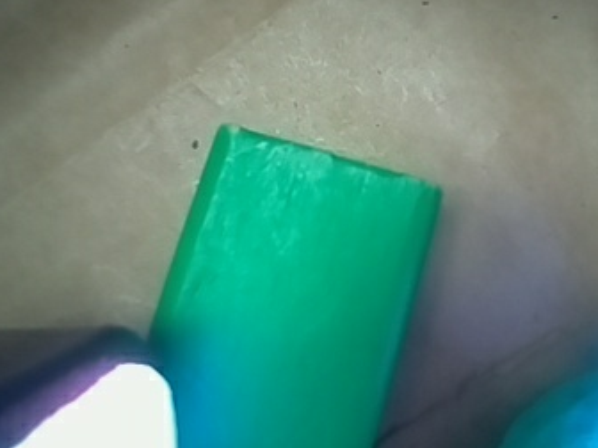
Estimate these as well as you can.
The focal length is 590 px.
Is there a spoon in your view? No, there isn't
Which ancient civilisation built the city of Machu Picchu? The Inca civilisation built Machu Picchu in the 15th century.
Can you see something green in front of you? Yes, there is
What is the distance between the camera and the green block at (292, 333)? 7.4 centimetres
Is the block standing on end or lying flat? Lying flat
